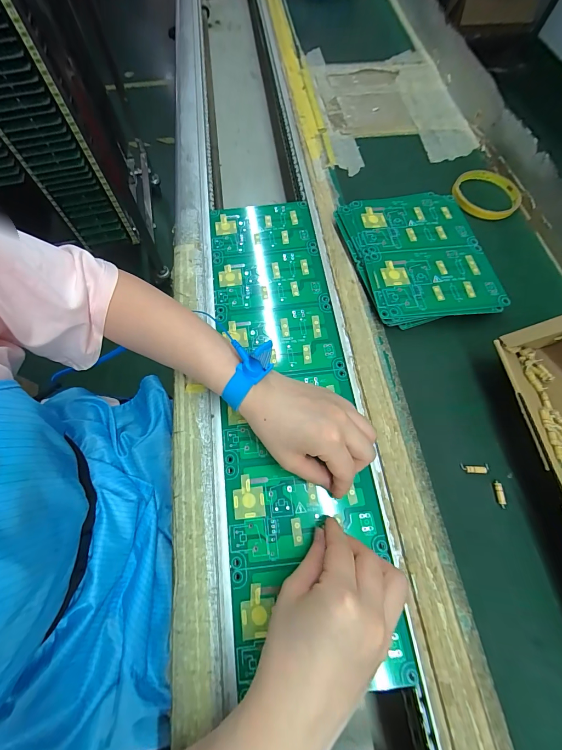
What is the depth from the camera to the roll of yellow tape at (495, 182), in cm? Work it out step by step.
Edge pixels: (451, 194), (521, 194)
True size across the line of sight ≈ 9.4 cm
Apparent size = 521 - 451 = 70 px
Focal length ≈ 320 px
Depth = focal length * true size / apparent size = 320 * 9.4 / 70 = 43.0 cm
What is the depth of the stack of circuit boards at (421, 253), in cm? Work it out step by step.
Edge pixels: (336, 210), (508, 305)
True size across the line of sight ≈ 23.3 cm
Apparent size = sqrt((508 - 336)^2 + (305 - 210)^2) = 196 px
Depth = focal length * true size / apparent size = 320 * 23.3 / 196 = 38.0 cm
